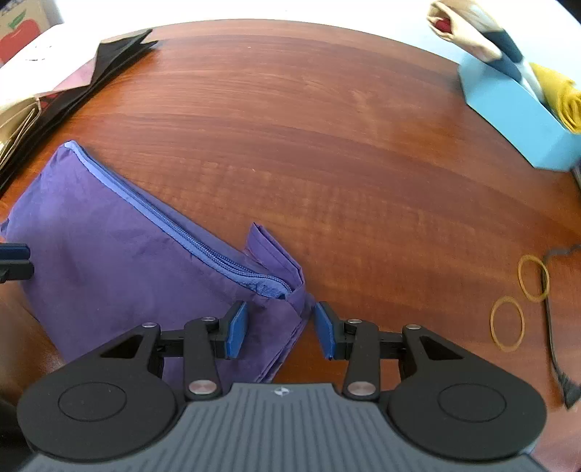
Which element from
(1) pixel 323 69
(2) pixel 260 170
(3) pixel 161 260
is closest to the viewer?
(3) pixel 161 260

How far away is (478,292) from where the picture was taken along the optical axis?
6.85 inches

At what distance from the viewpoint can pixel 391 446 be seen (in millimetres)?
37

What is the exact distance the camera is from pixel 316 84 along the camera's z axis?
268 millimetres

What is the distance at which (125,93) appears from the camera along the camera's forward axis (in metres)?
0.292

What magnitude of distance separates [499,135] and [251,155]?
324 mm

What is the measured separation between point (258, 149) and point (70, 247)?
0.590 ft

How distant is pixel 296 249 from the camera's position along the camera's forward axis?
0.602 feet

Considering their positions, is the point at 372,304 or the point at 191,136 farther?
the point at 191,136

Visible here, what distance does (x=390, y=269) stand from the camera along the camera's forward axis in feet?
0.583

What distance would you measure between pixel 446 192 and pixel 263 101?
0.205 metres

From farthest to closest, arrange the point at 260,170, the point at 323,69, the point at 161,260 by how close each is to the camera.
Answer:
the point at 323,69 > the point at 260,170 > the point at 161,260

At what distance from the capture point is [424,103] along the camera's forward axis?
0.262 metres

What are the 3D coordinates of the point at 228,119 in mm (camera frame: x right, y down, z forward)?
(-52, -124, 247)

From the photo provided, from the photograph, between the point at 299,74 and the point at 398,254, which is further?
the point at 299,74

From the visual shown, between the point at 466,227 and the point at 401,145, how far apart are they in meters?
0.099

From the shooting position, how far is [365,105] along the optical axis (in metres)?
0.253

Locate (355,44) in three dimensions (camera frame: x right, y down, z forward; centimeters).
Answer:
(11.6, -30.6, 32.3)

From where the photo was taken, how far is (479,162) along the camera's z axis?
0.228 m

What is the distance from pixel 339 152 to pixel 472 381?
0.683 ft

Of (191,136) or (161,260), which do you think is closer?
(161,260)

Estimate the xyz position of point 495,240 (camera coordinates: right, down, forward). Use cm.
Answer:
(20.1, -0.2, 19.3)

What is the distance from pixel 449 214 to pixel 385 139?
0.304ft
